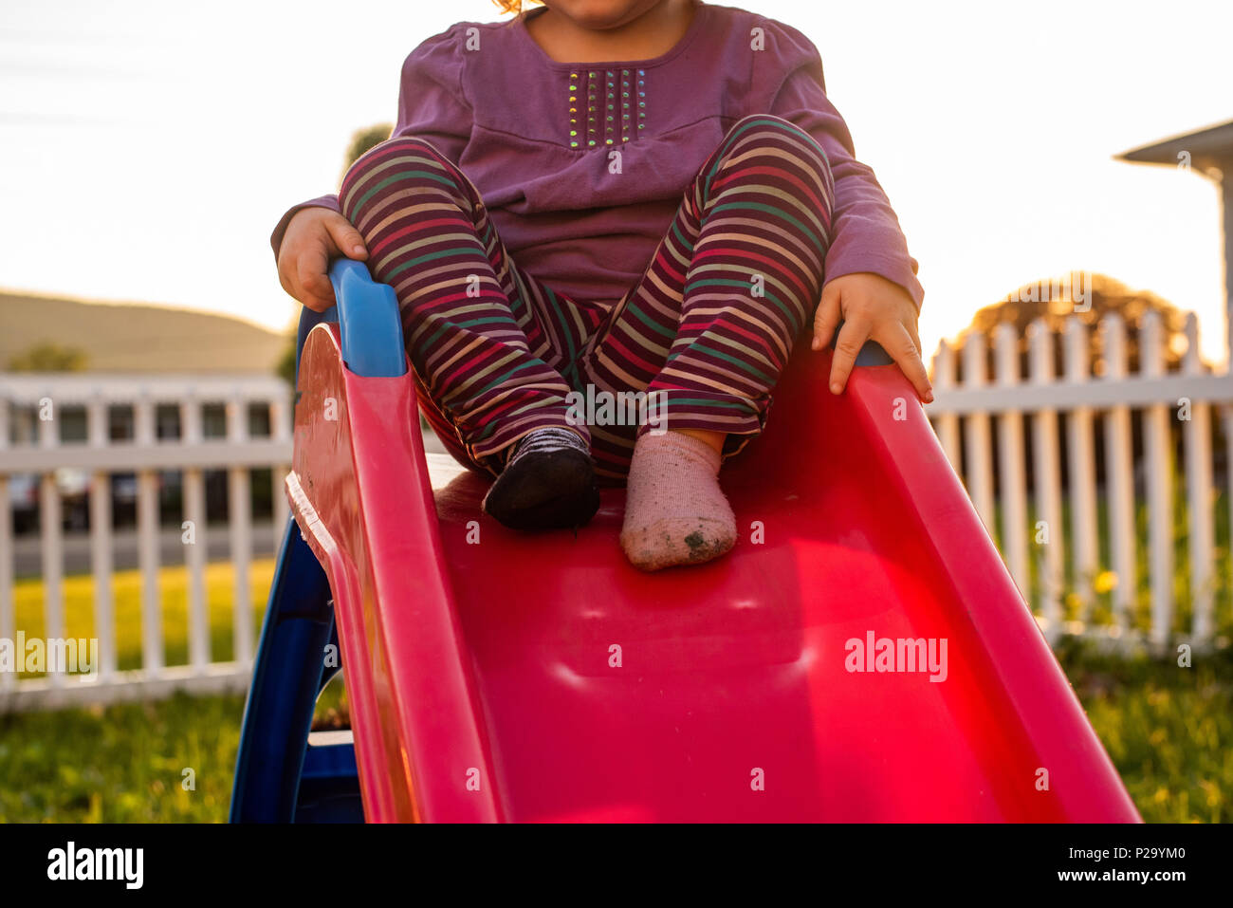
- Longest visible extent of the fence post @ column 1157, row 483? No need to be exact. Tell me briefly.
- Roughly 3 feet at its longest.
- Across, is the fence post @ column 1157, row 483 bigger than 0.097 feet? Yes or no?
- yes
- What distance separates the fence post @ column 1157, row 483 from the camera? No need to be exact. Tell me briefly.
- Somewhere near 14 feet.
